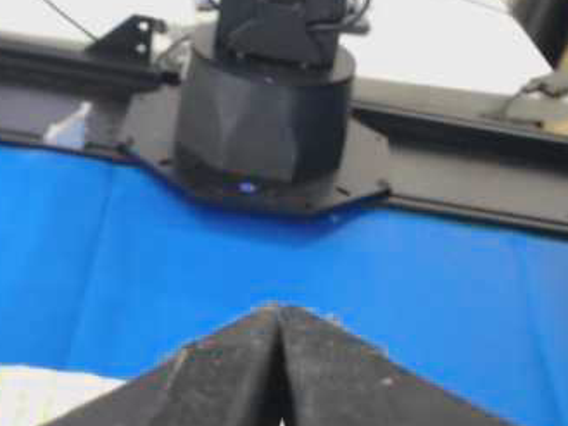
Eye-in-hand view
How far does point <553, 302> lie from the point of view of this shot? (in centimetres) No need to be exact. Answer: 78cm
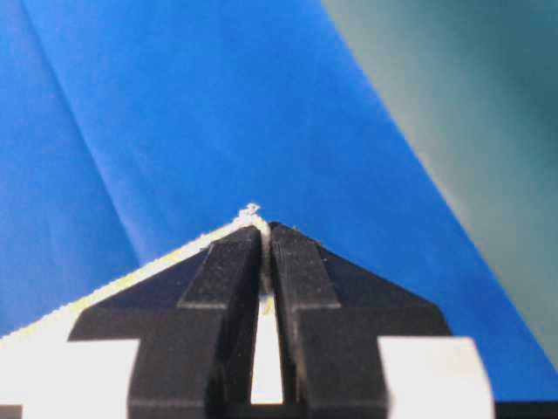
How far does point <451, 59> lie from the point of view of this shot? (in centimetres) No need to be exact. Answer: 34cm
